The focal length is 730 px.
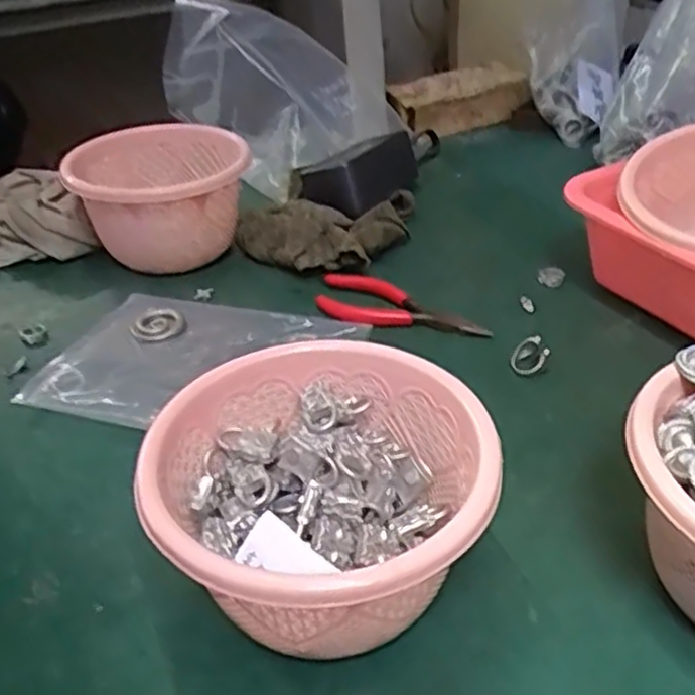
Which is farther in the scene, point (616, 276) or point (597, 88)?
point (597, 88)

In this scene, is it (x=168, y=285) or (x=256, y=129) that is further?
(x=256, y=129)

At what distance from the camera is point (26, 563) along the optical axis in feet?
1.20

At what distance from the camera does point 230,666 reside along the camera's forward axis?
31.8 centimetres

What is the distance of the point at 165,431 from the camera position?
0.33 m

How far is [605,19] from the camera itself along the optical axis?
775 mm

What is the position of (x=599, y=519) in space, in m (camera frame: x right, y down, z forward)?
(0.129, 0.088, 0.370)

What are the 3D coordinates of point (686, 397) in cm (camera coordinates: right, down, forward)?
(15.8, 2.3, 33.9)

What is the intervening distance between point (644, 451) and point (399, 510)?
11.6cm

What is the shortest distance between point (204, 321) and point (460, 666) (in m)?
0.32

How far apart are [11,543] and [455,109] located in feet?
2.06

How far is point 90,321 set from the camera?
1.753 ft

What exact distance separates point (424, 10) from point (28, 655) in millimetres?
2479

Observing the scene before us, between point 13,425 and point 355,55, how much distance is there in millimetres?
490

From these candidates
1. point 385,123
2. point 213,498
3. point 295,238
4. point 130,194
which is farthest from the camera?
point 385,123

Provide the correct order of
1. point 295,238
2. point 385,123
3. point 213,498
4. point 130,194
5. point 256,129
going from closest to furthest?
point 213,498
point 130,194
point 295,238
point 256,129
point 385,123

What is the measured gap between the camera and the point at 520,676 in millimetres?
306

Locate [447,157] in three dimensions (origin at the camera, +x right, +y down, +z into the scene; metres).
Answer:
(0.104, -0.197, 0.753)

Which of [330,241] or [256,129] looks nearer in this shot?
[330,241]

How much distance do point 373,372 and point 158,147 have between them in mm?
358

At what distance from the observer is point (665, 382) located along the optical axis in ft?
1.11

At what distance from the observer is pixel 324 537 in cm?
31.9

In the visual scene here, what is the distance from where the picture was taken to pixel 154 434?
12.61 inches
